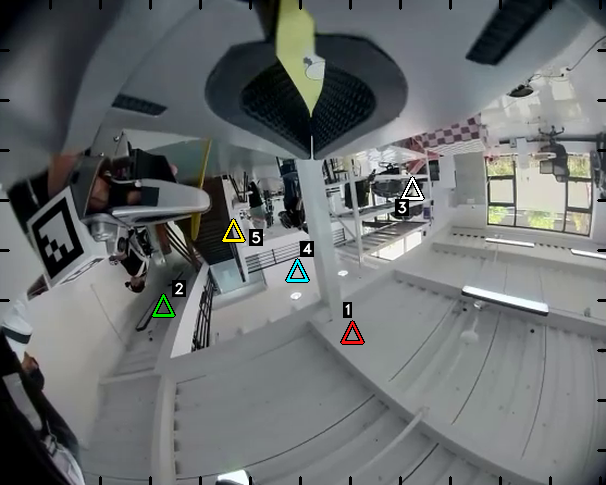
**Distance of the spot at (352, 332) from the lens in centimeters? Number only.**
200

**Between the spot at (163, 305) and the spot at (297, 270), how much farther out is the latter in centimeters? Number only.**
441

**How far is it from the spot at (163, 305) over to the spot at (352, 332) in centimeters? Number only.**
454

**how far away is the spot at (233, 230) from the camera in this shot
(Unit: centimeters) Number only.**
348

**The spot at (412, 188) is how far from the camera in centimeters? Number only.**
222

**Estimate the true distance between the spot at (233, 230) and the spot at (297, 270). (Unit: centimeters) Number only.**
482

